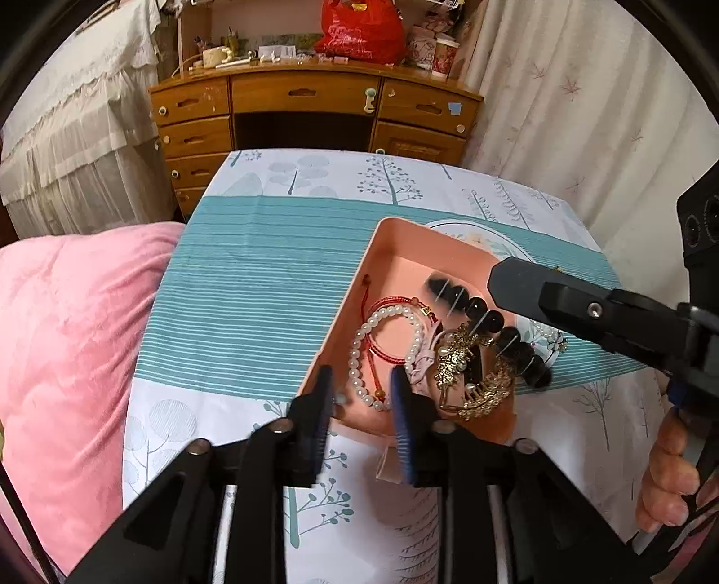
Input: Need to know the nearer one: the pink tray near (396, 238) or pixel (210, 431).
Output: pixel (210, 431)
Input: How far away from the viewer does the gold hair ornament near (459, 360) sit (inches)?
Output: 7.1
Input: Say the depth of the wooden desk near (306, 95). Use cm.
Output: 68.5
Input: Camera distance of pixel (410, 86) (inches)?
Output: 26.0
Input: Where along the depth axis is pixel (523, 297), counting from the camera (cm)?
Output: 8.2
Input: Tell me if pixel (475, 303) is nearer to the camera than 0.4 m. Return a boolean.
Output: true
